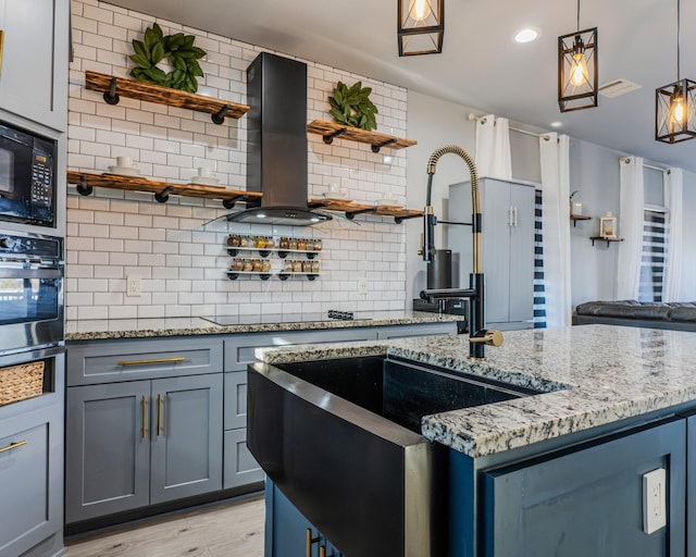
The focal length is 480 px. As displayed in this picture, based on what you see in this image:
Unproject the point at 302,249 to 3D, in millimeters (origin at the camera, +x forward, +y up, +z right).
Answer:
(3318, 201, -315)

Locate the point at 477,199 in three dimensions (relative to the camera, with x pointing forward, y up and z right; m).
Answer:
(1.30, 0.22, 0.35)

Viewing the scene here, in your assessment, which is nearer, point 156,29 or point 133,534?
point 133,534

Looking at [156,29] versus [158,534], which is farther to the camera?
[156,29]

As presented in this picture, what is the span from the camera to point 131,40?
2832 mm

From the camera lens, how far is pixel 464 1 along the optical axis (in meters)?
2.68

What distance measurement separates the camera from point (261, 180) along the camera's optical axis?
2986mm

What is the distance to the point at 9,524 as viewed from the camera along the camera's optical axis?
5.67 ft

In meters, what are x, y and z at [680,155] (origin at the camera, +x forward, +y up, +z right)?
(5.76, 1.49, 4.02)

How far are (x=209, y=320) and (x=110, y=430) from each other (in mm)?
810

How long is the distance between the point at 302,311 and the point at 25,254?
1.88m

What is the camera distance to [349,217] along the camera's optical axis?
11.8 feet

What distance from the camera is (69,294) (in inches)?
104

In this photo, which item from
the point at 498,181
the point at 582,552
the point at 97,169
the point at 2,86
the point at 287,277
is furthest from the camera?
the point at 498,181

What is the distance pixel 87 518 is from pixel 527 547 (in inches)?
85.2

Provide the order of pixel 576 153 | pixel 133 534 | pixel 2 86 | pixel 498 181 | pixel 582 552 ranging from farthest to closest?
pixel 576 153 > pixel 498 181 > pixel 133 534 > pixel 2 86 > pixel 582 552

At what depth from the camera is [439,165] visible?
4.12 meters

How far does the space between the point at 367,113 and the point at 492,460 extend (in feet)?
10.8

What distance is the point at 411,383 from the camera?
1371mm

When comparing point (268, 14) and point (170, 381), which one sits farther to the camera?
point (268, 14)

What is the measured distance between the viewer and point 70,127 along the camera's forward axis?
2672mm

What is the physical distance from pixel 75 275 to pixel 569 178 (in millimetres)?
4621

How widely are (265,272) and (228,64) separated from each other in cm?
140
